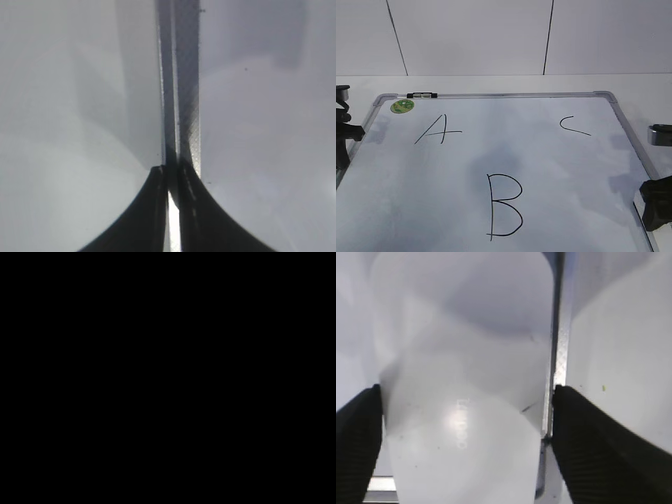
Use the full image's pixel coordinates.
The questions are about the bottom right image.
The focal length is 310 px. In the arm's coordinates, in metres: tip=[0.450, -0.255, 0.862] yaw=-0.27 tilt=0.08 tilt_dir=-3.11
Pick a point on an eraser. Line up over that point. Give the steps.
Eraser: at (462, 354)
Spot straight below the gripper: (466, 407)
Offset right in the image ≈ -0.001 m
Offset up in the image ≈ 0.023 m
Image right, in the arm's axes = (cos(yaw), sin(yaw)) = (cos(-0.27), sin(-0.27)) = (0.964, -0.267)
Image up, in the arm's axes = (-sin(yaw), cos(yaw)) = (0.267, 0.964)
Move = offset right × image right + offset up × image up = -0.001 × (0.964, -0.267) + 0.023 × (0.267, 0.964) = (0.005, 0.022) m
Goal = tip + move = (0.450, -0.255) + (0.005, 0.022) = (0.455, -0.233) m
Distance to move = √(0.005² + 0.022²) = 0.023 m
Lined up before moving (within 0.02 m)? 0.023 ≥ 0.02, so no
